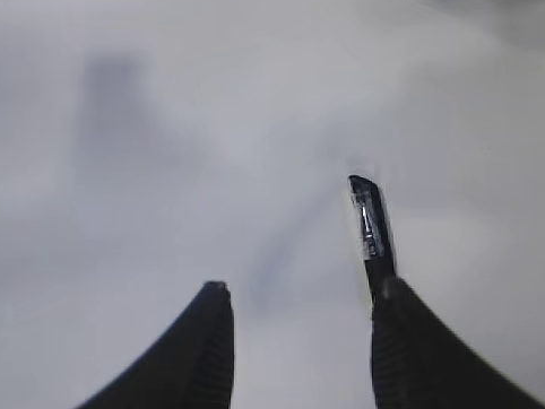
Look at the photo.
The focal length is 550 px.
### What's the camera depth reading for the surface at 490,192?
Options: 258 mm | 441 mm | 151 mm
258 mm

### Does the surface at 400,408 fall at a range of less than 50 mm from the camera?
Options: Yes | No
No

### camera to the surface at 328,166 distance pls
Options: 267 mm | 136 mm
267 mm

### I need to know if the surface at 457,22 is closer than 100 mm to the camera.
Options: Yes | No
No

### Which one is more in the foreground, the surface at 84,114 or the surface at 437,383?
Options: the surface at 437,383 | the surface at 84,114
the surface at 437,383

